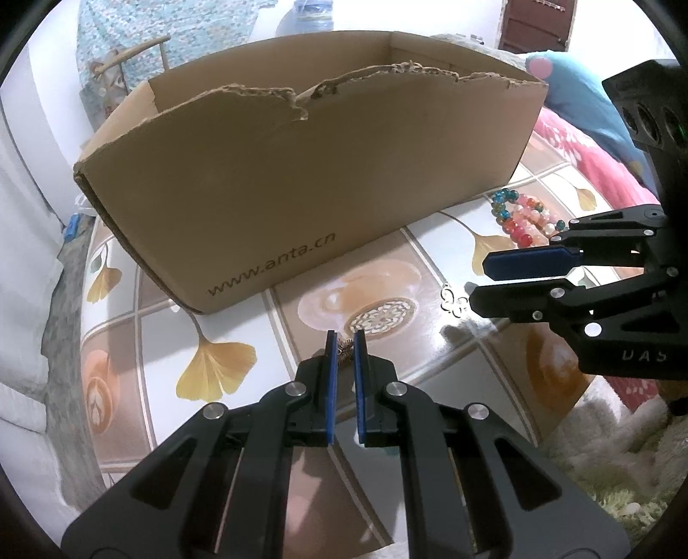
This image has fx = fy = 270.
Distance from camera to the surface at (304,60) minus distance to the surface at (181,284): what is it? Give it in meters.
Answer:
0.112 meters
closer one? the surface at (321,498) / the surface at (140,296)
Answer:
the surface at (321,498)
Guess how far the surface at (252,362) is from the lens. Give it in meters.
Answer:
0.124 meters
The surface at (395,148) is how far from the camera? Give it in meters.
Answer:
0.111 meters
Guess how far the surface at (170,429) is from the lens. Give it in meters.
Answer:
0.098 meters
